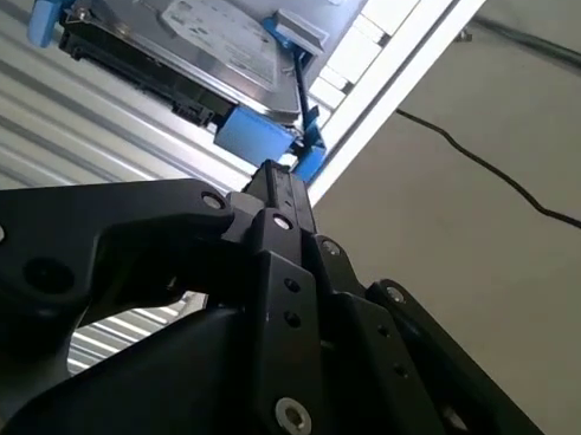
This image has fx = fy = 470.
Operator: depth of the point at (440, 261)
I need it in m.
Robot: 1.459 m
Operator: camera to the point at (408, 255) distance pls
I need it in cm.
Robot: 144.5 cm
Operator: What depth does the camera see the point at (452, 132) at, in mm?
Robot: 1221 mm
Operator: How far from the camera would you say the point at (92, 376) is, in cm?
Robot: 6.5 cm
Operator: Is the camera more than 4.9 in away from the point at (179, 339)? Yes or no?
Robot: no
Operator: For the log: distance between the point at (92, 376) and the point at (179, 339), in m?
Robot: 0.017 m
